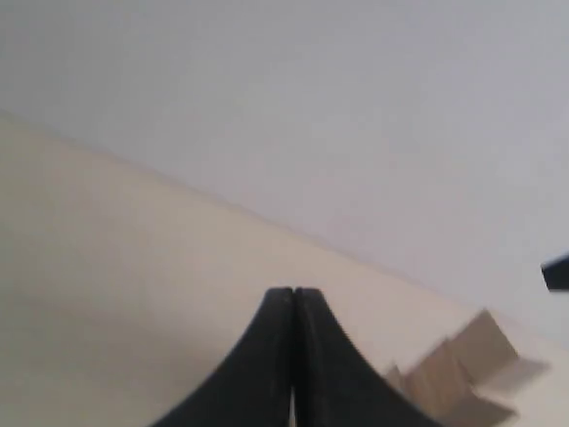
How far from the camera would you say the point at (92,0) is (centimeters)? The point at (92,0) sits about 41.9 centimeters away.
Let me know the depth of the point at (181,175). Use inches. It's 21.0 inches away.
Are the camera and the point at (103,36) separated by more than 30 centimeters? yes
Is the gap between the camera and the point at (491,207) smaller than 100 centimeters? yes
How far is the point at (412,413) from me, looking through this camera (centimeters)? Looks like 6.9 centimeters.
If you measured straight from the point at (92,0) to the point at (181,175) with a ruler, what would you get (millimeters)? Roughly 191 millimeters.
